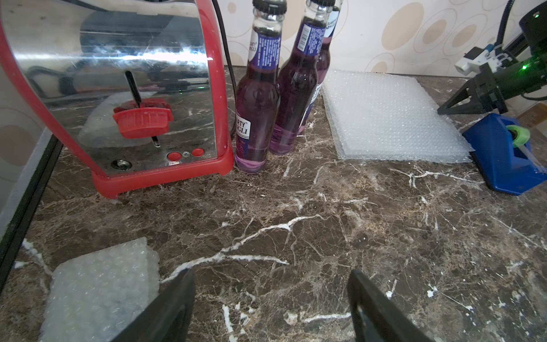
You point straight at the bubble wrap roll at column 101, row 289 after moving 0.150 metres left and 0.076 metres down.
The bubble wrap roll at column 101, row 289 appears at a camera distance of 0.169 metres.
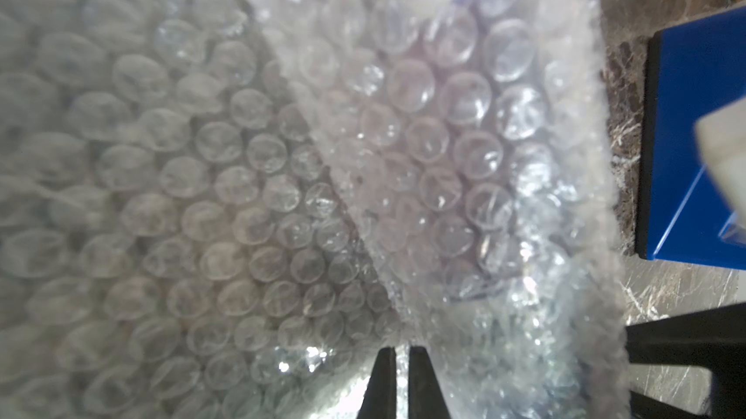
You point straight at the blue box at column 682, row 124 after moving 0.182 metres right and 0.043 metres up.
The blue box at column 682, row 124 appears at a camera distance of 0.188 metres.
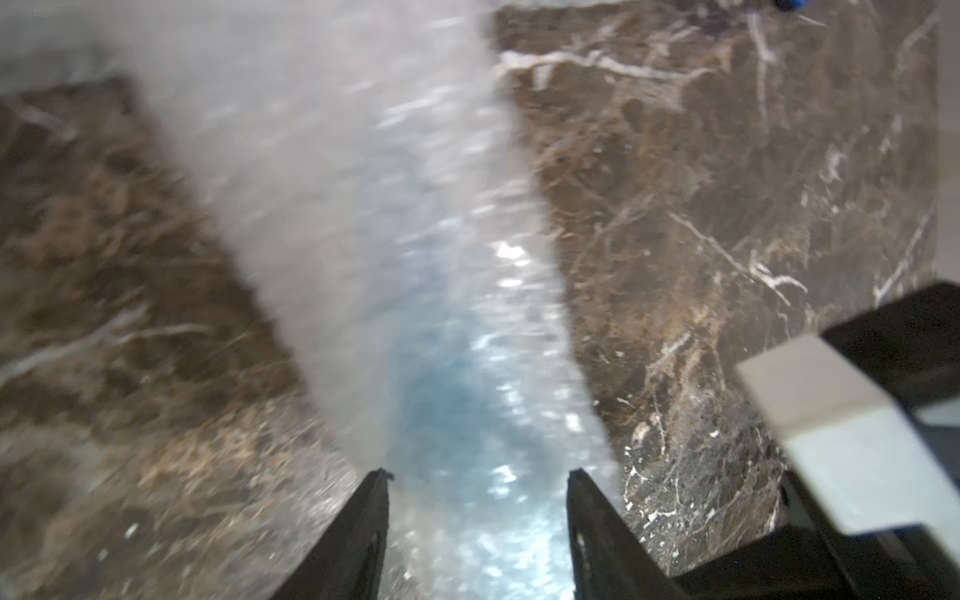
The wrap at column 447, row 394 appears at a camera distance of 0.152 metres.
